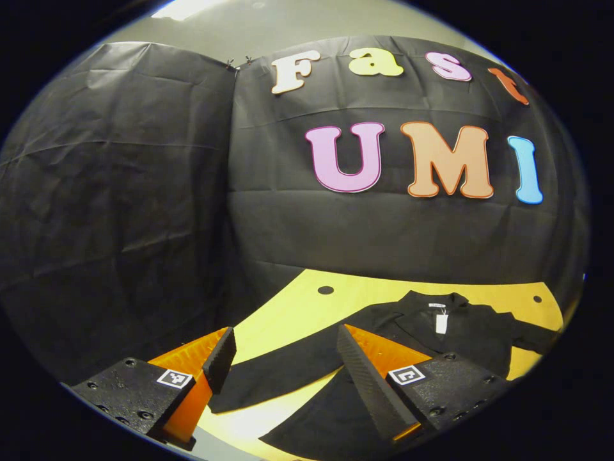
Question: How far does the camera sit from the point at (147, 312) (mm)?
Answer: 498 mm

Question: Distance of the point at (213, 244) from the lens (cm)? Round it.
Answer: 84 cm

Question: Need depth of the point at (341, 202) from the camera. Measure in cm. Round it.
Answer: 74 cm

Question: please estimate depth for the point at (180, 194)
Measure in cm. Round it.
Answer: 67 cm

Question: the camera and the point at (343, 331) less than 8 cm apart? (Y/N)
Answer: N

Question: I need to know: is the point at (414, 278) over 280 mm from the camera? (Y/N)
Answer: Y

